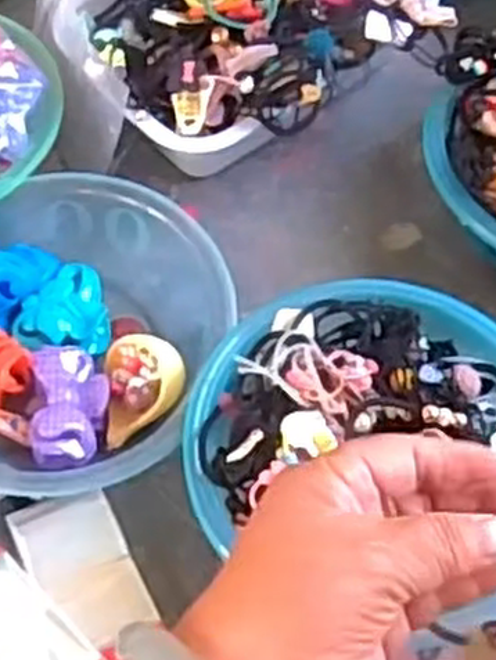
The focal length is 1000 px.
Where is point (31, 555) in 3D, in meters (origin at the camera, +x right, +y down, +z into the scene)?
(-0.139, 0.143, 0.648)

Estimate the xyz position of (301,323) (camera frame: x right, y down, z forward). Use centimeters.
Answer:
(3.5, -0.5, 66.9)

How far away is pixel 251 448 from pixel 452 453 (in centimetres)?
24.7

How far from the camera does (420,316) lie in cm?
66.4

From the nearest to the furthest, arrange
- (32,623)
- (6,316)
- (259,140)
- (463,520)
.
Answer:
1. (463,520)
2. (32,623)
3. (6,316)
4. (259,140)

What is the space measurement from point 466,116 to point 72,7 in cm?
31.6

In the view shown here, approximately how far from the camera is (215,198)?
2.637 feet

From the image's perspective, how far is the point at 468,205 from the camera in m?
0.716

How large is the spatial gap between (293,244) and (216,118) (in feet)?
0.371

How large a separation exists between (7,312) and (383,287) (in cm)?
26.2

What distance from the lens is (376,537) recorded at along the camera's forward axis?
330mm

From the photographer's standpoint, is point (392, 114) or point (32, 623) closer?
point (32, 623)

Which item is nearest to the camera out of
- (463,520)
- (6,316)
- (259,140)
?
(463,520)

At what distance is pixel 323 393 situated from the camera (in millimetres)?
604

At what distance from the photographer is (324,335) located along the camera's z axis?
676mm

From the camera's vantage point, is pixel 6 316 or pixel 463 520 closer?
pixel 463 520

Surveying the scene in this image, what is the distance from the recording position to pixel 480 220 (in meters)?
0.716

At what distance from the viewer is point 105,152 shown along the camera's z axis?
76.0cm

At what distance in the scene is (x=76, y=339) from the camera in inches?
27.48

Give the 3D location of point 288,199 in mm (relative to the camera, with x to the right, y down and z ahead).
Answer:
(33, -104, 797)

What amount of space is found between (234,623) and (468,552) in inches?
3.16

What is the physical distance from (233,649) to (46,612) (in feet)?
1.132
